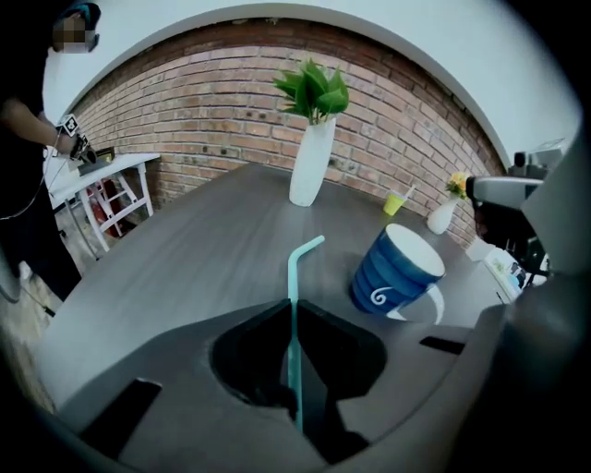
Looking through the camera, the cup at [397, 271] is about 10 cm away.
Comparing the surface at [397, 190] and the surface at [271, 245], the smaller distance from the camera belongs to the surface at [271, 245].
The surface at [287, 201] has a depth from the camera of 34 cm.
Of the surface at [394, 138] and the surface at [193, 170], the one in front from the camera's view is the surface at [394, 138].
The surface at [258, 167] has a depth from the camera of 55 cm.
The camera is separated from the surface at [281, 119] by 49 cm.
